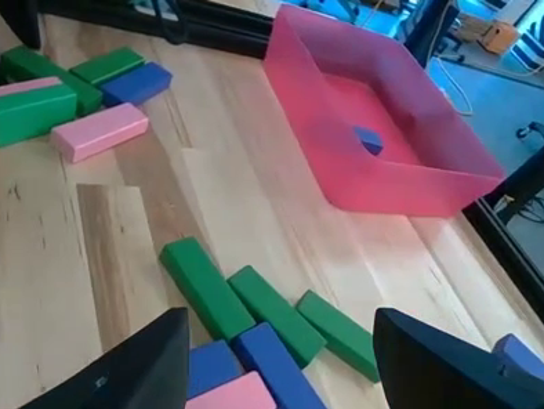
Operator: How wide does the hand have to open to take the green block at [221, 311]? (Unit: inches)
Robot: 1.0 in
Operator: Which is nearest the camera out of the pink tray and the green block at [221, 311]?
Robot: the green block
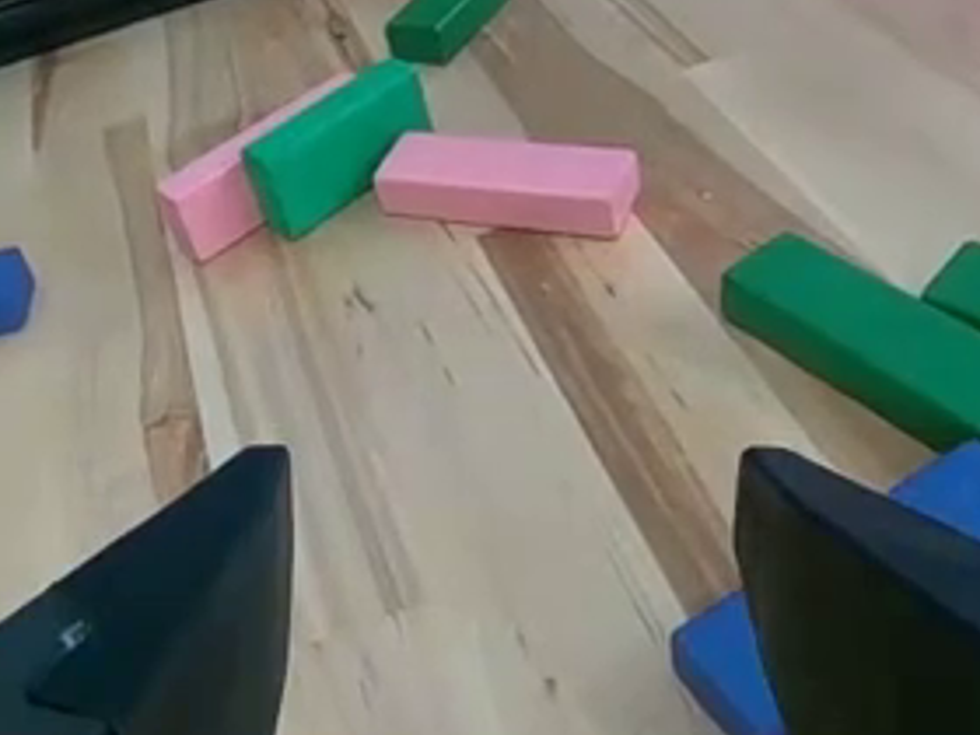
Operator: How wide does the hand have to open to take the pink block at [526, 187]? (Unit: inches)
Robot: 1.0 in
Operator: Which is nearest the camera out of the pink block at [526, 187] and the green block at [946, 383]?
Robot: the green block
